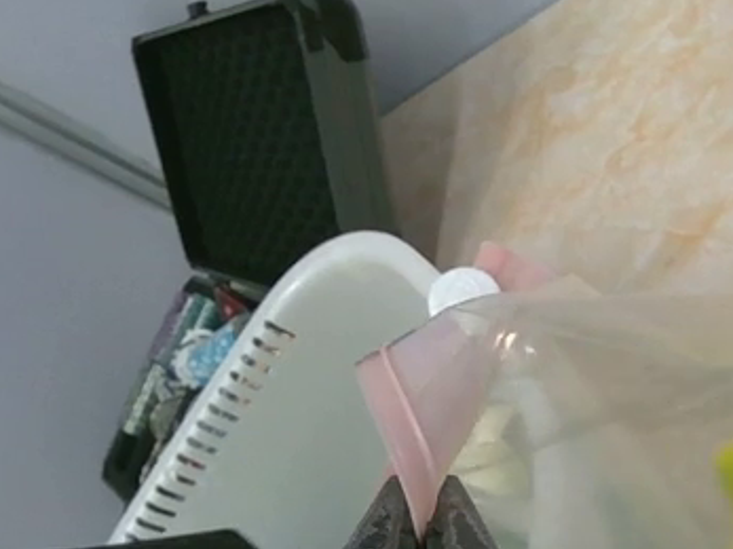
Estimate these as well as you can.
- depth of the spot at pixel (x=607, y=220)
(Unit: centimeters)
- 54.4 cm
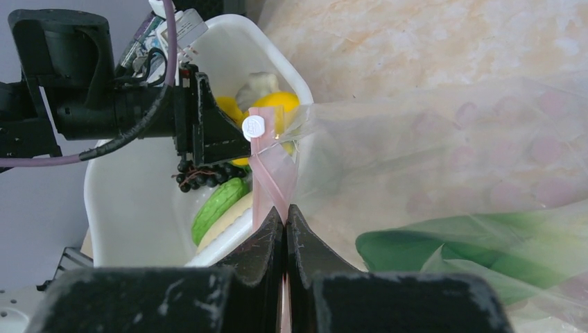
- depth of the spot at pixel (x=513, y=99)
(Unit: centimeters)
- 31.9 cm
